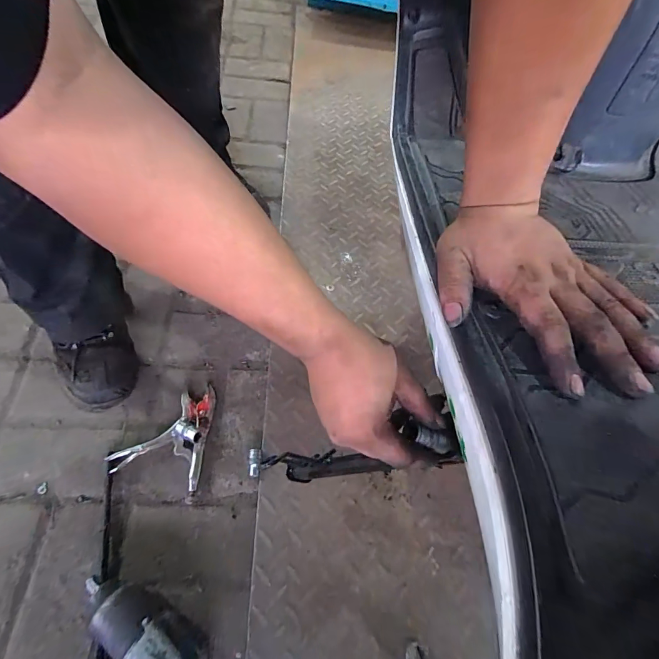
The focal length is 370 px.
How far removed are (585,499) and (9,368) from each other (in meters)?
0.783

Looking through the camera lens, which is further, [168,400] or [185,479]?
[168,400]

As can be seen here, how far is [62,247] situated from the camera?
50.8 centimetres

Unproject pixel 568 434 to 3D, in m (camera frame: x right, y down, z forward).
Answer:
(0.134, 0.059, 0.208)

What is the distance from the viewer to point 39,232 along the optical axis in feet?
1.577

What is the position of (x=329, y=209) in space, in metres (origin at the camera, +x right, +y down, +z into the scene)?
(-0.001, -0.277, 0.851)

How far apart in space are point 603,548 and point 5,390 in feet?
2.505

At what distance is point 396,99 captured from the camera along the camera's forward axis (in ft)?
1.473

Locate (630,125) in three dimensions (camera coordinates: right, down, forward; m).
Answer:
(0.307, -0.208, 0.377)

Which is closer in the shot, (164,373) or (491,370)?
(491,370)

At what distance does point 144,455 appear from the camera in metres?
0.558

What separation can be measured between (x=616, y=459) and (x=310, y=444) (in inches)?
17.95

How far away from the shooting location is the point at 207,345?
666 millimetres

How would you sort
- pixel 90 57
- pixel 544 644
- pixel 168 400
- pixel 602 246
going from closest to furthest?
pixel 544 644, pixel 90 57, pixel 602 246, pixel 168 400

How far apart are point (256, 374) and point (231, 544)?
259 mm

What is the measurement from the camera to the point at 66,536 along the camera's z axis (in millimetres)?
512

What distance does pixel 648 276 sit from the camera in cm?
30.6

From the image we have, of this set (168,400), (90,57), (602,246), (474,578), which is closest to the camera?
(90,57)

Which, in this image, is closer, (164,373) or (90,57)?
(90,57)

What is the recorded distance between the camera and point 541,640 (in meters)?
0.149

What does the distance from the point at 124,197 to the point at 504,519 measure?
0.889 feet

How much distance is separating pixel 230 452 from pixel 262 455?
0.172 feet

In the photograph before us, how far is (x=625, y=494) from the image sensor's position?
0.605ft
